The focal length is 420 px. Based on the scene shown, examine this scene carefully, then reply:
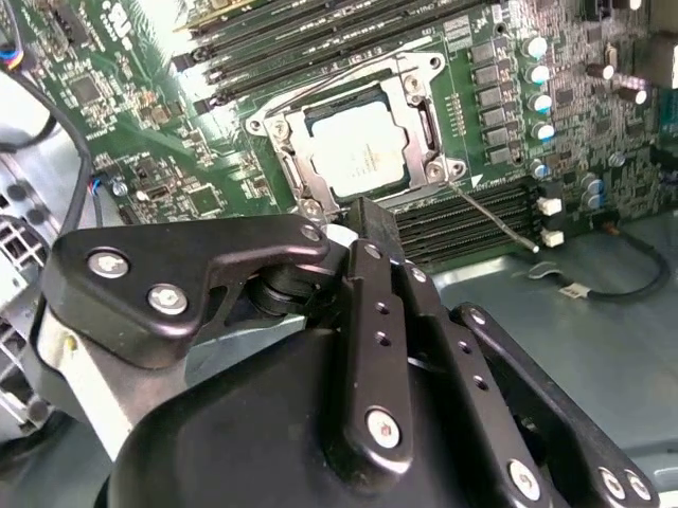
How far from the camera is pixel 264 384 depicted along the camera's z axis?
6.9 cm

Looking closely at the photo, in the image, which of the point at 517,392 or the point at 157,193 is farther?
the point at 157,193

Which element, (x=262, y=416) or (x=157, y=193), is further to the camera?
(x=157, y=193)

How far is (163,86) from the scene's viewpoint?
0.21 meters

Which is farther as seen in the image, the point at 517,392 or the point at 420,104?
the point at 420,104

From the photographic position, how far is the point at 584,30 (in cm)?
19.2

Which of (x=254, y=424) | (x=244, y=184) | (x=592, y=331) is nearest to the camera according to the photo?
(x=254, y=424)

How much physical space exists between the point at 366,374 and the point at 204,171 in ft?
0.62

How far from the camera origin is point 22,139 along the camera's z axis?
23.2cm

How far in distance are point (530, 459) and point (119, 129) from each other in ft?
0.76

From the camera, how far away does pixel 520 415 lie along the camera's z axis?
9.8cm

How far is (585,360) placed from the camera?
0.593ft

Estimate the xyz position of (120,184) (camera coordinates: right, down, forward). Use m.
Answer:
(-0.122, -0.038, 0.234)

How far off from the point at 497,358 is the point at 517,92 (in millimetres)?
153

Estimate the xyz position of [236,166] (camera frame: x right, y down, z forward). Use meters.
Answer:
(-0.055, -0.046, 0.229)

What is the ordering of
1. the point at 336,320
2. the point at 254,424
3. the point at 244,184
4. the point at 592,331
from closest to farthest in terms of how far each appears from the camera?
1. the point at 254,424
2. the point at 336,320
3. the point at 592,331
4. the point at 244,184

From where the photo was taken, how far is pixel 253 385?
6.8cm

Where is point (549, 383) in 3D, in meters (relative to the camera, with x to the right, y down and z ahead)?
(0.052, 0.032, 0.102)

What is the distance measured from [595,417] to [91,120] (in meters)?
0.27

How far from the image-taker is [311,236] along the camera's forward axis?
0.11 meters

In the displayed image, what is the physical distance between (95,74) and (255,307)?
0.567ft

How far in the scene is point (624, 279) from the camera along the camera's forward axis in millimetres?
206

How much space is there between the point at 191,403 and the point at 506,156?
20.2 centimetres
